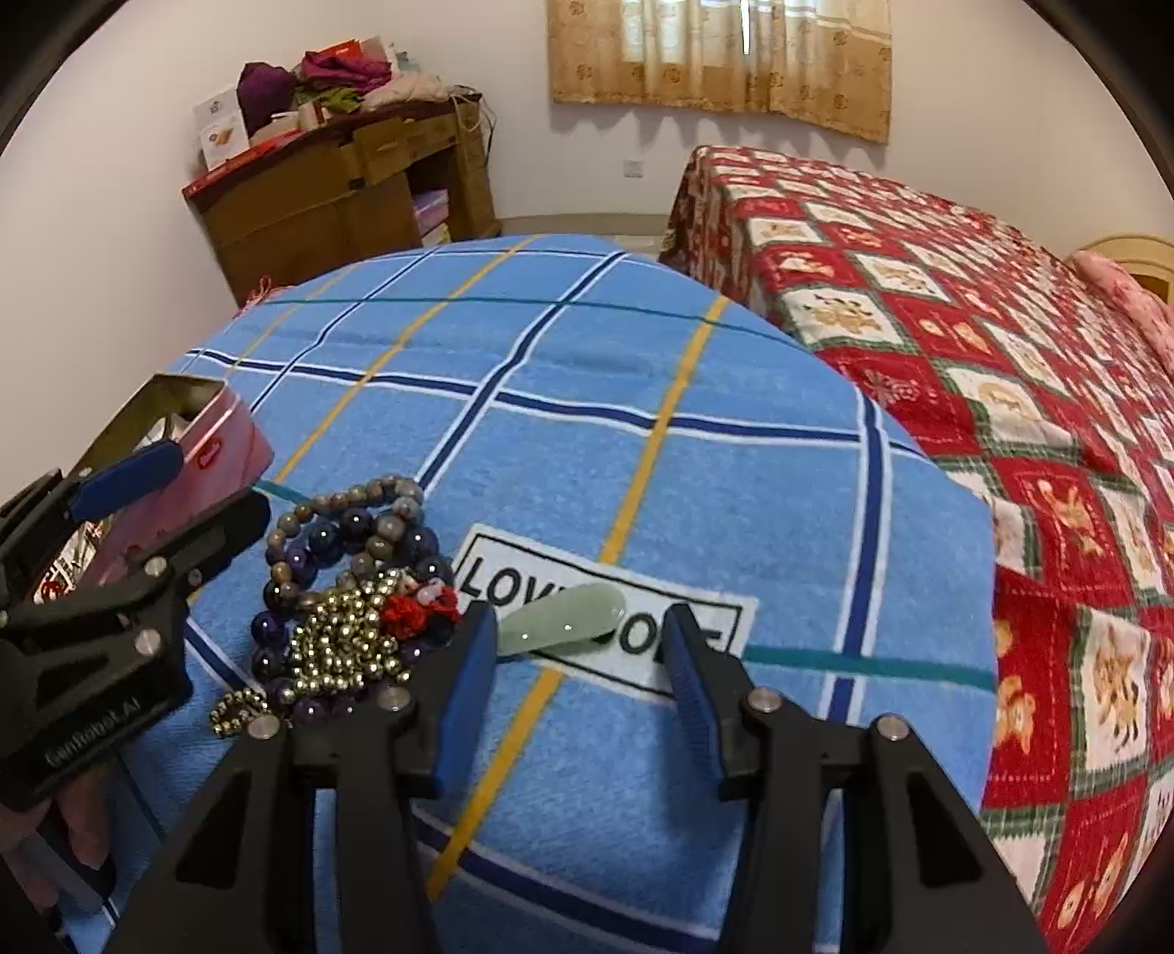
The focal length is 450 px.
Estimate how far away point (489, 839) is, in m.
0.09
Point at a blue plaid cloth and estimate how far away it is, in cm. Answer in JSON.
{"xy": [519, 398], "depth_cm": 18.5}
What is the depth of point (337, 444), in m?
0.19
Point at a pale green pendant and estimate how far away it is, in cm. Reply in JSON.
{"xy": [577, 614], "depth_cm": 12.0}
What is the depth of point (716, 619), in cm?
11.3
